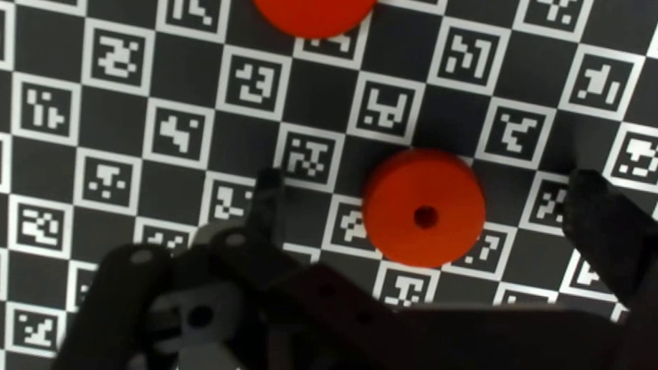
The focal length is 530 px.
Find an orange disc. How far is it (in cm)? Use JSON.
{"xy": [424, 189], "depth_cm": 15.0}
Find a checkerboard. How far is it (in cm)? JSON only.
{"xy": [115, 119], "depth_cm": 16.0}
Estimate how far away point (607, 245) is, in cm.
13.6
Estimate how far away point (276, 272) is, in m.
0.102
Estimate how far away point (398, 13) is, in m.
0.150
